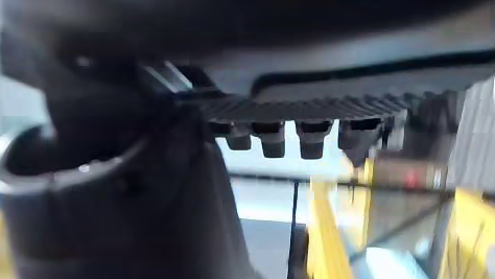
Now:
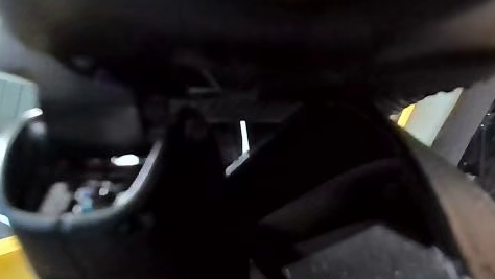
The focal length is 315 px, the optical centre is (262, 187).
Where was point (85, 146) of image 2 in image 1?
moved
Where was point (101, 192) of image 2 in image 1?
moved
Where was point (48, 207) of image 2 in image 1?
moved
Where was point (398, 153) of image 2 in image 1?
moved
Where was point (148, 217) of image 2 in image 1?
moved
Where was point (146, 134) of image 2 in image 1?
moved
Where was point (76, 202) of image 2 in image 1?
moved
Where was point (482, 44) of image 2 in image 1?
on the gripper
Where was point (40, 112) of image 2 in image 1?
on the gripper
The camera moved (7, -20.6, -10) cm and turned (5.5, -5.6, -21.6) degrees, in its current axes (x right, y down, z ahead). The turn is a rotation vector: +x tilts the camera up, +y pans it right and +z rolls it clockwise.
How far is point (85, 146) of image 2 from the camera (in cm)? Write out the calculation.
In image 1: it moved, so can't triangulate
Estimated depth ≈ 6.4 cm
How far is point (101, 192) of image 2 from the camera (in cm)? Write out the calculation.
In image 1: it moved, so can't triangulate
Estimated depth ≈ 6.0 cm
